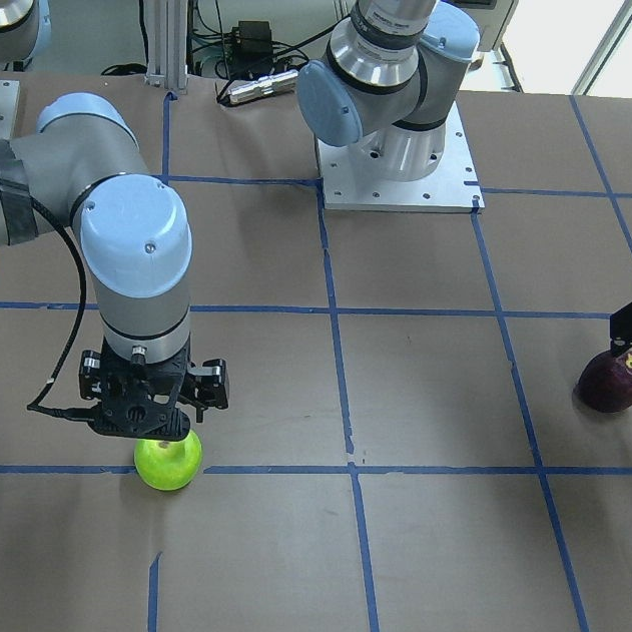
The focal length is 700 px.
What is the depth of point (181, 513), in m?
0.829
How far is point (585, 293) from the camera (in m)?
1.018
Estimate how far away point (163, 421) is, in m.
0.587
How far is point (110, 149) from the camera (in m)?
0.539
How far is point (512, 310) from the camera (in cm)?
99.4
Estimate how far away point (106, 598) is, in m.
0.774
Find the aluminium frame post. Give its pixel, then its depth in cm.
(166, 19), 108.8 cm
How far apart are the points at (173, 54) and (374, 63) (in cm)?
42.1
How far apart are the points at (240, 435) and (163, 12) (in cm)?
67.4
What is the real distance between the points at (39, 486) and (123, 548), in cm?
12.8
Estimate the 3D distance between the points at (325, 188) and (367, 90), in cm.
22.6
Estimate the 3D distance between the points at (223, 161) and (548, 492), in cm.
67.4
